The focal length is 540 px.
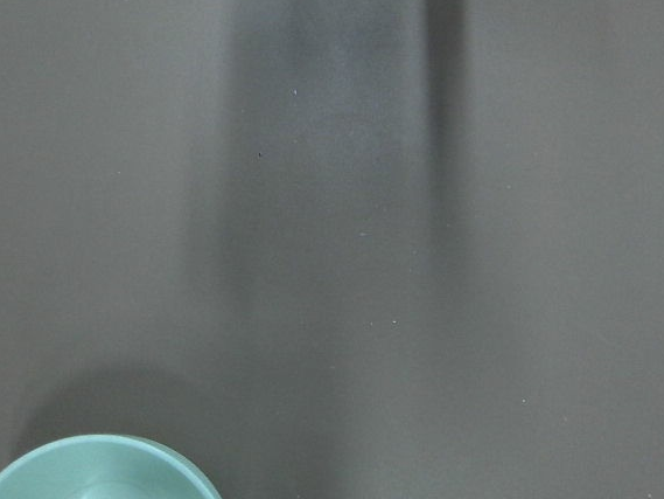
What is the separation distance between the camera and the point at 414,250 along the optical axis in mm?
315

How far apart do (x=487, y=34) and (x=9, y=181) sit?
303 millimetres

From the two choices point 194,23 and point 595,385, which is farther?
point 194,23

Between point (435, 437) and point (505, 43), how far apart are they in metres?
0.24

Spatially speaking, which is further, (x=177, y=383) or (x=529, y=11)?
(x=529, y=11)

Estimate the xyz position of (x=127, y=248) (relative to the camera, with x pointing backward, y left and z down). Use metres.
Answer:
(-0.314, 0.120, -0.001)

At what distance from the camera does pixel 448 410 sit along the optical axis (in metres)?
0.30

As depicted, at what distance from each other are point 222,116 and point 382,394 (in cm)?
18.8

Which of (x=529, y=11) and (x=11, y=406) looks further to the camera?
(x=529, y=11)

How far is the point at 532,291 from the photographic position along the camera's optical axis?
312mm

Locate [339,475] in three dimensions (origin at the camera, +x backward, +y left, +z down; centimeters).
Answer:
(-30.0, -0.4, 12.4)

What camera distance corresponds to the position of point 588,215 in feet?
1.04

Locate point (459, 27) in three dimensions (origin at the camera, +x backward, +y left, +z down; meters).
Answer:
(-0.330, -0.078, -0.136)

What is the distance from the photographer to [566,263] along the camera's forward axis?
314 millimetres

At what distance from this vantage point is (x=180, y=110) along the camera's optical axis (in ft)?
1.06

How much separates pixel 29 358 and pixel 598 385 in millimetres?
322

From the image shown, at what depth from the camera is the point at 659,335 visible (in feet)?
1.01

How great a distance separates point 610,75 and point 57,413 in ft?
1.24

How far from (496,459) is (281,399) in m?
0.12

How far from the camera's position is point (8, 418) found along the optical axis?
30.2 cm

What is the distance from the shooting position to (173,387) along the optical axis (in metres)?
0.30
